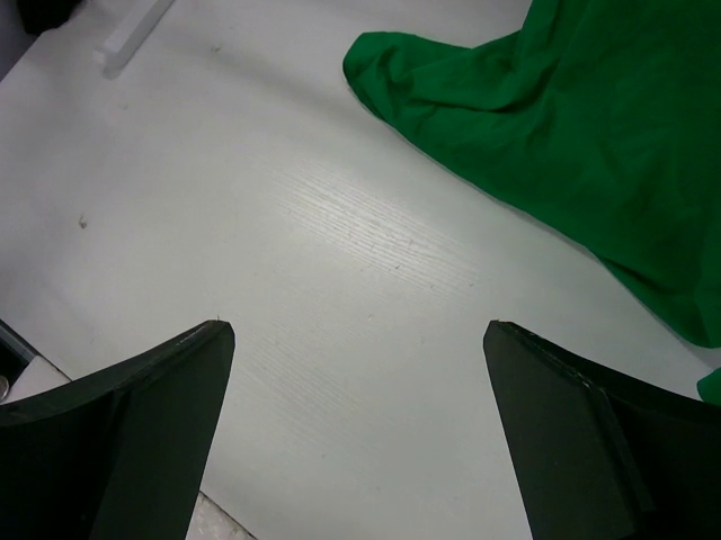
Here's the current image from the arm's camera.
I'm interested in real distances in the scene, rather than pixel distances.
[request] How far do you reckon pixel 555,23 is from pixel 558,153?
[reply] About 4.7 inches
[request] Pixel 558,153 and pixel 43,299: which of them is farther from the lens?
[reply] Pixel 43,299
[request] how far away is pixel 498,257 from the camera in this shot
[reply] About 16.3 inches
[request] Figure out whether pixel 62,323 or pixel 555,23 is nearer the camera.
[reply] Pixel 555,23
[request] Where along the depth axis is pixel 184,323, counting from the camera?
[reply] About 17.9 inches
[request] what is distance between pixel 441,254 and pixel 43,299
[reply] About 17.5 inches
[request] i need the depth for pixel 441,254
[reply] About 16.8 inches
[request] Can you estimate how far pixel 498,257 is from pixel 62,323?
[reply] About 18.4 inches
